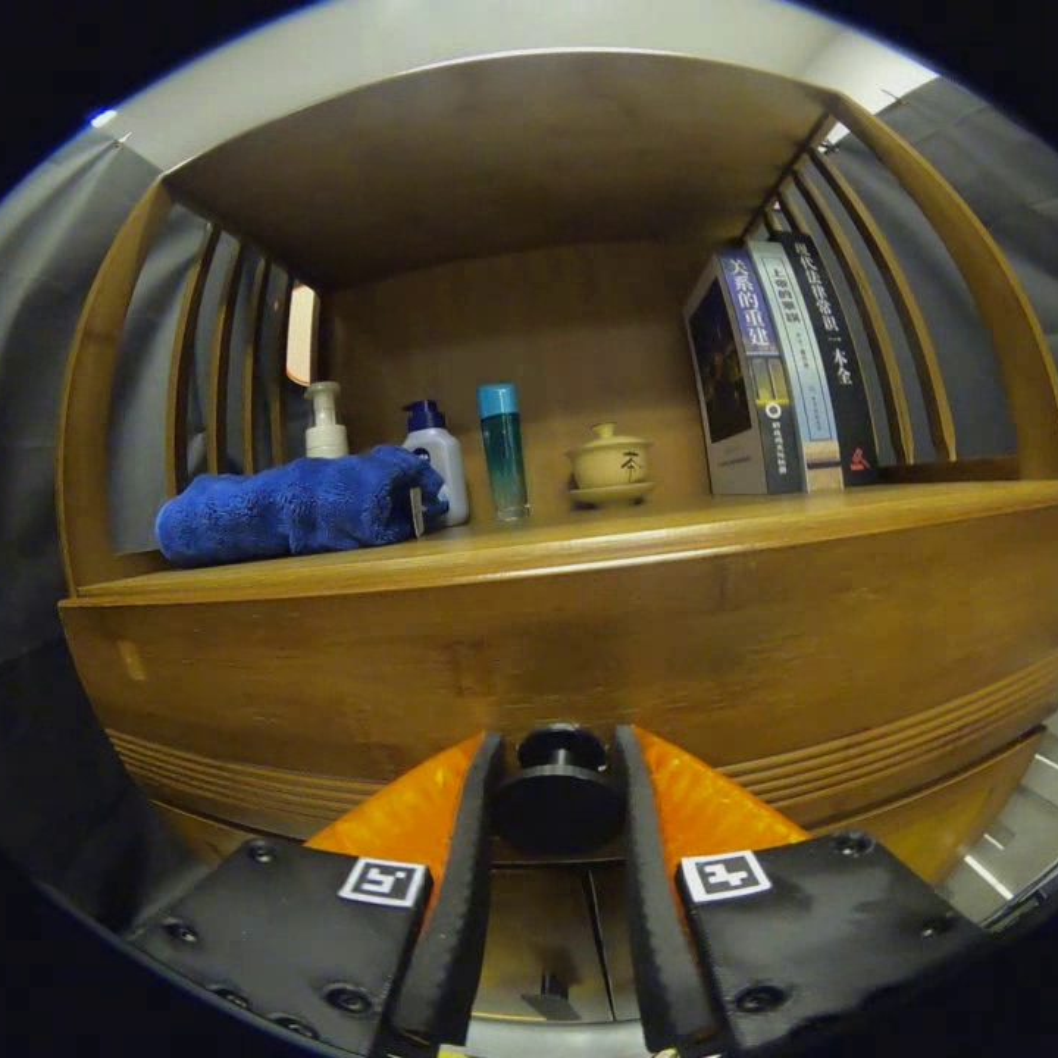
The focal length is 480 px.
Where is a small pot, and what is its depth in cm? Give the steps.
Position in the image: (614, 457)
Opposite edges: (570, 460), (650, 448)
Size in pixels = √((650 − 570)² + (460 − 448)²) = 81 px
Real size ≈ 7.8 cm
Distance from the camera = focal length × real size ÷ size in pixels = 480 × 7.8 ÷ 81 = 46.2 cm
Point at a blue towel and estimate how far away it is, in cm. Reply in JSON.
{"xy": [321, 504], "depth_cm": 24.5}
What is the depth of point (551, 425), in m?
0.528
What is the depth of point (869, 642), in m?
0.149
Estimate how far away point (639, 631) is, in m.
0.152
